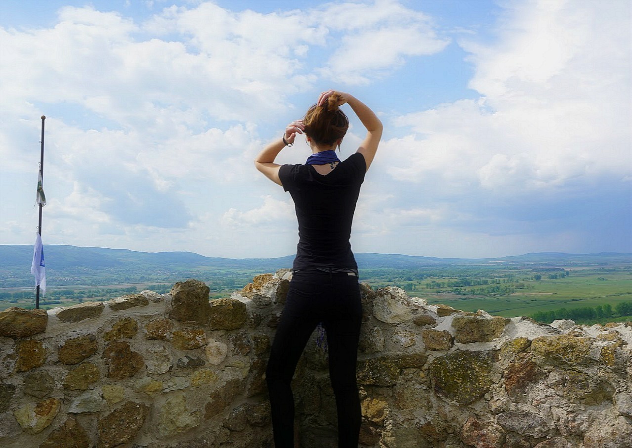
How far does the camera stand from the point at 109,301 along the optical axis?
7.69 ft

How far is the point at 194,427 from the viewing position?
2.49 meters

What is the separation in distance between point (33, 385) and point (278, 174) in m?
1.53

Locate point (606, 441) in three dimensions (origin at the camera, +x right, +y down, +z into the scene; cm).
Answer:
(133, 100, 206)

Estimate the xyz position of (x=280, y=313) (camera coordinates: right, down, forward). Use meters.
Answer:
(-0.23, 0.57, 2.84)

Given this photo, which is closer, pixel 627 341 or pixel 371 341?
pixel 627 341

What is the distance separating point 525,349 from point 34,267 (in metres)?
8.21

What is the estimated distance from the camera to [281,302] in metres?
2.85

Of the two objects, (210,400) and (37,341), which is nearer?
(37,341)

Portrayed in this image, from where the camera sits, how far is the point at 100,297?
3051 mm

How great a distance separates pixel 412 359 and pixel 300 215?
1085 mm

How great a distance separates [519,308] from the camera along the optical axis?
5152 millimetres

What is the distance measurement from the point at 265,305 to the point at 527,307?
3758mm

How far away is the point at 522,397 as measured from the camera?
229 cm

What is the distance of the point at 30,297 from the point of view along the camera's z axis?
11.6m

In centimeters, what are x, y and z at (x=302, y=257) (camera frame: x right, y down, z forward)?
(-7, 17, 230)

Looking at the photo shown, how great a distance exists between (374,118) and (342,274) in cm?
88

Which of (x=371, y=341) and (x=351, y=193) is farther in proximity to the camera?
(x=371, y=341)

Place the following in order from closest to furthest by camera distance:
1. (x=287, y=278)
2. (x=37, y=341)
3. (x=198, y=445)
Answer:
(x=37, y=341), (x=198, y=445), (x=287, y=278)

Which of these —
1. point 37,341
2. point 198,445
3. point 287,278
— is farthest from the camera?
point 287,278

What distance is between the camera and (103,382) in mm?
2248

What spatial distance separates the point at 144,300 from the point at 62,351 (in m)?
0.44

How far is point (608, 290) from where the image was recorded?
5969 mm
